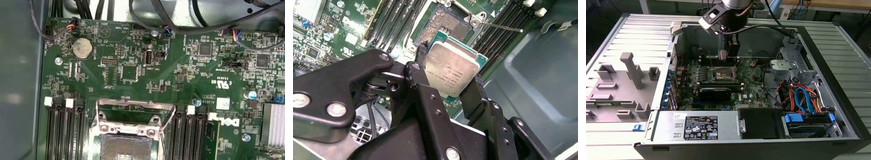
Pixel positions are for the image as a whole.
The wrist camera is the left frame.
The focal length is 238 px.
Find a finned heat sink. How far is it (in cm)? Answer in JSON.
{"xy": [282, 124], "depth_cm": 22.7}
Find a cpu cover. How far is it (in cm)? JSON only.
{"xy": [126, 103], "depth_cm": 23.9}
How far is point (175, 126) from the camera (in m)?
0.236
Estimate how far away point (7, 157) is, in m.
0.181
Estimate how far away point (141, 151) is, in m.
0.238
